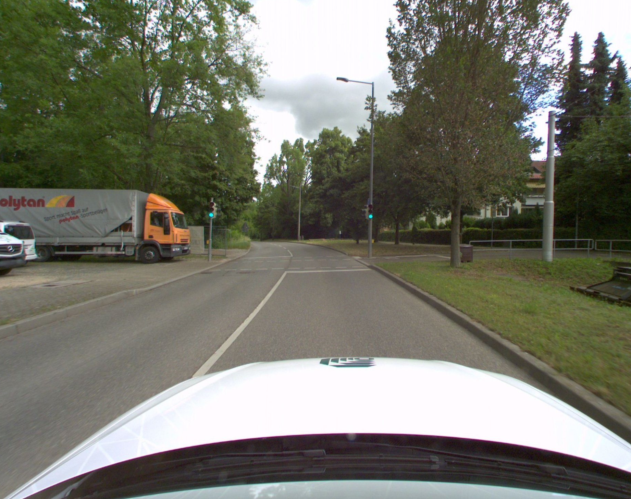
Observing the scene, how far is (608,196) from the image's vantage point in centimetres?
1820

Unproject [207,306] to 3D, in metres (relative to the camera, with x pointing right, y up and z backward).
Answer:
(-2.26, -1.18, -7.36)

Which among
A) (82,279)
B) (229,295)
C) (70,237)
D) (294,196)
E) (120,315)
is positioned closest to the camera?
(120,315)

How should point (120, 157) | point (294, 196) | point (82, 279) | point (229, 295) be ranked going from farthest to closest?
point (294, 196) → point (120, 157) → point (82, 279) → point (229, 295)

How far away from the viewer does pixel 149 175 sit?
2064cm

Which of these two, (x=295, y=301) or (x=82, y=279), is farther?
(x=82, y=279)

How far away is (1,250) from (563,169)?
1076 inches

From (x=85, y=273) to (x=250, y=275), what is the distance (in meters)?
6.01

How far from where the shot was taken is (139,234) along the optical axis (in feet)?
55.9

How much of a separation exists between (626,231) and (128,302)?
25.6 metres

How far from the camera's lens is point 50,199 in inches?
652

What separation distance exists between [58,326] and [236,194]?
26.5 metres

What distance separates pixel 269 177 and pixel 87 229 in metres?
55.9

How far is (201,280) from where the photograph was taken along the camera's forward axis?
455 inches

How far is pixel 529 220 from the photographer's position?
24.5 meters

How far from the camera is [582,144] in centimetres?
1729

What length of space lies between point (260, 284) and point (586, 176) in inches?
879

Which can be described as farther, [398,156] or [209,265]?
[209,265]

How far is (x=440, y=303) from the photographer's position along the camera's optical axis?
6.41 metres

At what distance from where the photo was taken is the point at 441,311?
6.18 m

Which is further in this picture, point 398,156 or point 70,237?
point 70,237

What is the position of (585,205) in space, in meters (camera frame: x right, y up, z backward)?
(16.58, 2.65, -18.93)

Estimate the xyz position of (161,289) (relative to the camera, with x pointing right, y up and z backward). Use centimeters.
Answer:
(-438, -110, -1003)
